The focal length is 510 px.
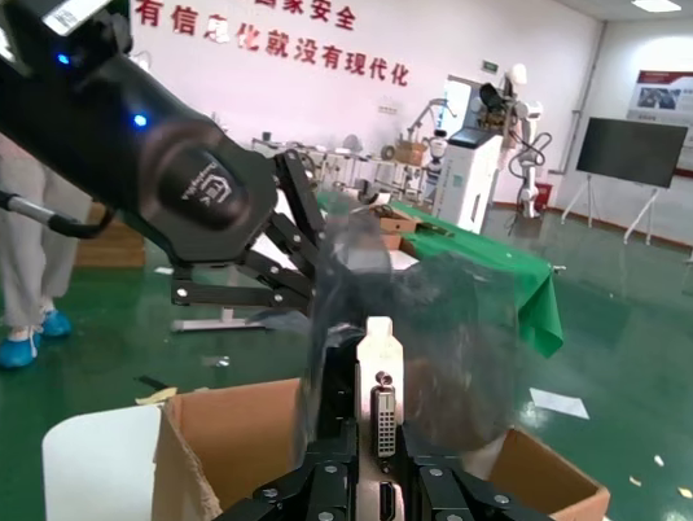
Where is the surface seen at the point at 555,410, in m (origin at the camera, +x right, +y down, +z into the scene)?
(0.979, 0.702, 2.382)

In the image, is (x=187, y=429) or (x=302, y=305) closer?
(x=302, y=305)

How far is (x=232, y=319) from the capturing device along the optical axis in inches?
102.97

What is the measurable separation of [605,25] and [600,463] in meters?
7.194

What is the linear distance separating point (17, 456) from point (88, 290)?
135.4 centimetres

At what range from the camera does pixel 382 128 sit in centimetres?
680.6

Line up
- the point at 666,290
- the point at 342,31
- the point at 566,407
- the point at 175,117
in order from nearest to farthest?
1. the point at 175,117
2. the point at 566,407
3. the point at 666,290
4. the point at 342,31

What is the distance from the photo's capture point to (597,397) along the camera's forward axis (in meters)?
2.585

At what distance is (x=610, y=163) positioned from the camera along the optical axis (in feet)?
21.734

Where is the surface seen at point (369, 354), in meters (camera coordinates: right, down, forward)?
(0.007, 0.030, 0.163)

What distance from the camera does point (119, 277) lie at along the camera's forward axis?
300.7 cm

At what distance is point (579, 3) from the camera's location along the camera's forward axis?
270.81 inches

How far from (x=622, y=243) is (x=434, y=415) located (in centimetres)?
745.4

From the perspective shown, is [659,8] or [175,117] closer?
[175,117]

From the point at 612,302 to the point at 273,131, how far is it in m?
4.130

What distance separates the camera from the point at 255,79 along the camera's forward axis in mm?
5956

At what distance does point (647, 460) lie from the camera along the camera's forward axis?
2.109 metres

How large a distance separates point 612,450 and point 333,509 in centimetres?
244.3

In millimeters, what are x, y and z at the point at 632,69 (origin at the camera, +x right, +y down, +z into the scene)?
(3916, -2616, 6776)

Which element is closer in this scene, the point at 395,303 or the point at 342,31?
the point at 395,303

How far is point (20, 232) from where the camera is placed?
185.3cm

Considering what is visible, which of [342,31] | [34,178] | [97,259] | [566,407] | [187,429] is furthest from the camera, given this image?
[342,31]

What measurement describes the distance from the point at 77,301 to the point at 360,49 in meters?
4.964
